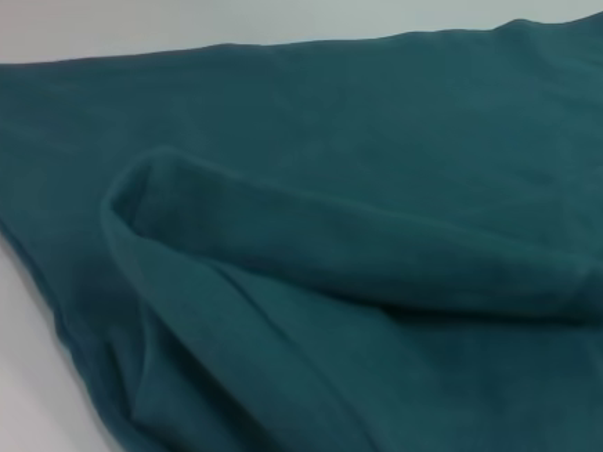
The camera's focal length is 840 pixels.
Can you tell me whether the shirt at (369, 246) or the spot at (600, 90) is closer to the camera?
shirt at (369, 246)
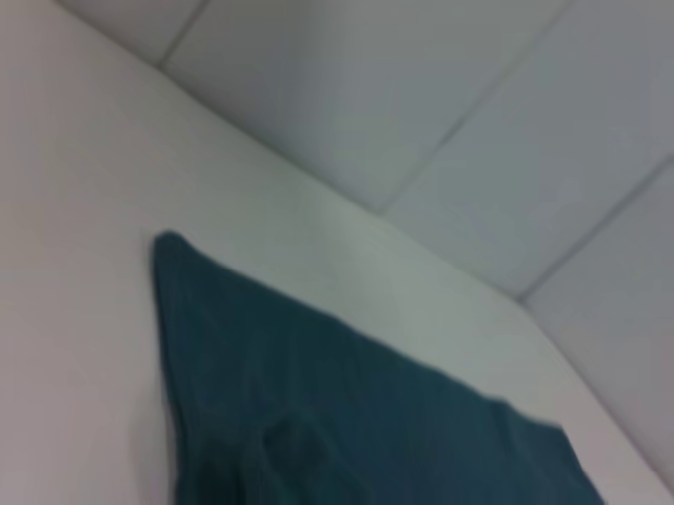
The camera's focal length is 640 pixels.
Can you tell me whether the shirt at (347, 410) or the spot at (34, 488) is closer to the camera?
spot at (34, 488)
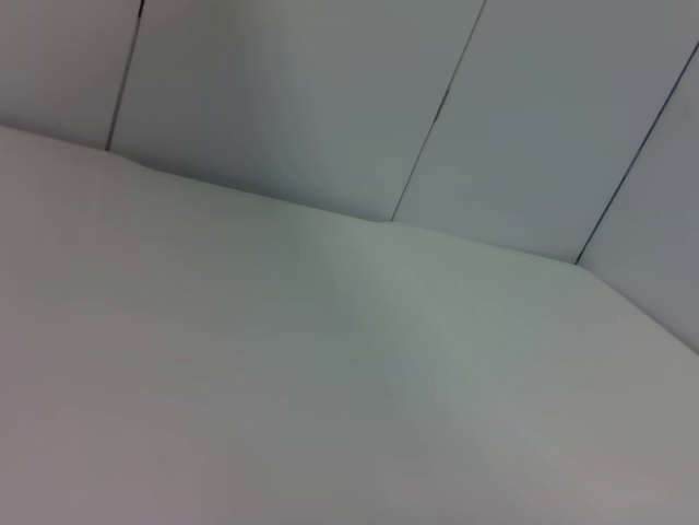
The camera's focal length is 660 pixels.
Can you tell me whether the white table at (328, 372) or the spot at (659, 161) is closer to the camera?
white table at (328, 372)
